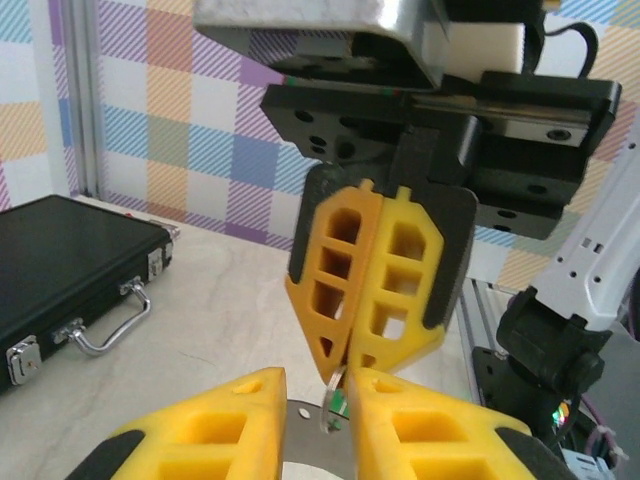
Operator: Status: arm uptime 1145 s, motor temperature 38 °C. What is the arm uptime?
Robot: 1145 s
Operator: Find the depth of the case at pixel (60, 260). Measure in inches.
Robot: 17.1
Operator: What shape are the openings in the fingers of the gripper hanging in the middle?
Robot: Most of them are roughly rectangular.
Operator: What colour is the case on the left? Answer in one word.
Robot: Black
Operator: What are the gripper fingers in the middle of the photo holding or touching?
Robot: The fingertips are at a thin, shiny, curved piece that looks like metal.
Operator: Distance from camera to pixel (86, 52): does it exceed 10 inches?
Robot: Yep
